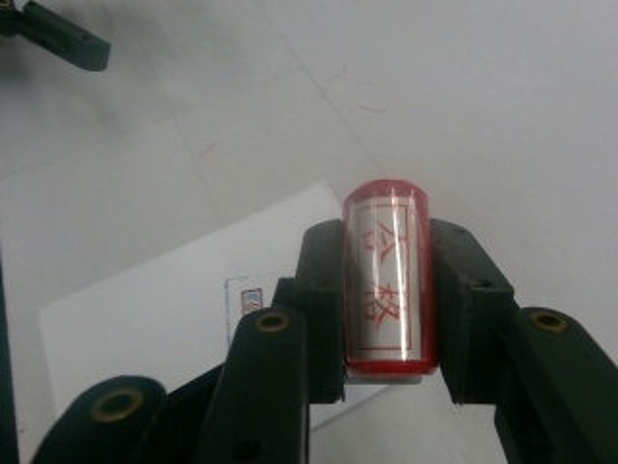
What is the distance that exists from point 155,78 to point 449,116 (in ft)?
0.65

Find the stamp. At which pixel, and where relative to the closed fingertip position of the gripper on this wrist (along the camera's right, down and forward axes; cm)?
(387, 277), offset (-0.2, 0.1, -2.1)

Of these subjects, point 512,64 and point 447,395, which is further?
point 512,64

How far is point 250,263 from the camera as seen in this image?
20.9cm

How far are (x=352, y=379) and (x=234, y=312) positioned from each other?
11.4cm

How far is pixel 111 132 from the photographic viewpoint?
0.27 meters

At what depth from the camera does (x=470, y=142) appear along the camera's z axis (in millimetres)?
237

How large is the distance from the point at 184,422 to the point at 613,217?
0.23 metres

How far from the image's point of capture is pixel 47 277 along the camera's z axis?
0.723 ft

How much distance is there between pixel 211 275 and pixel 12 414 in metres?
0.11

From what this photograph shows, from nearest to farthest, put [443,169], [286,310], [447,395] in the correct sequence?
1. [286,310]
2. [447,395]
3. [443,169]

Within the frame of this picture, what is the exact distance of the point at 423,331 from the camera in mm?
86

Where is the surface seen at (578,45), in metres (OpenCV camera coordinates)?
(0.187, -0.130, 0.274)

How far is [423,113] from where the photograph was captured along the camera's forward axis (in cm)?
25.3

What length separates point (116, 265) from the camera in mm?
220

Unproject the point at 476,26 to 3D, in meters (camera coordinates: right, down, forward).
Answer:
(0.122, -0.150, 0.294)

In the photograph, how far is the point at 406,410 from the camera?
0.17 metres

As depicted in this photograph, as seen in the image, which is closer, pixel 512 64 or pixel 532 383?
pixel 532 383
